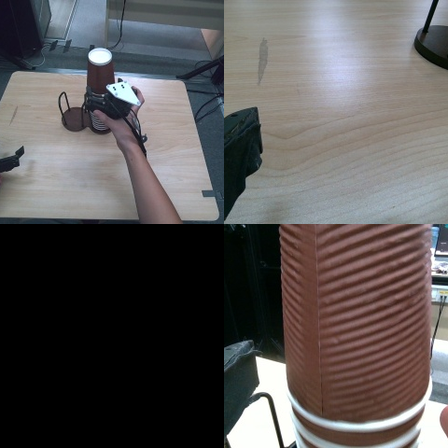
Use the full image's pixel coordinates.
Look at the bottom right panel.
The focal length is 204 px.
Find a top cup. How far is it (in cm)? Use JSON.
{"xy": [356, 317], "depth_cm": 7.6}
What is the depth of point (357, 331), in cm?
7.7
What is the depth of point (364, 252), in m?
0.07
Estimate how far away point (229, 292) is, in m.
1.17
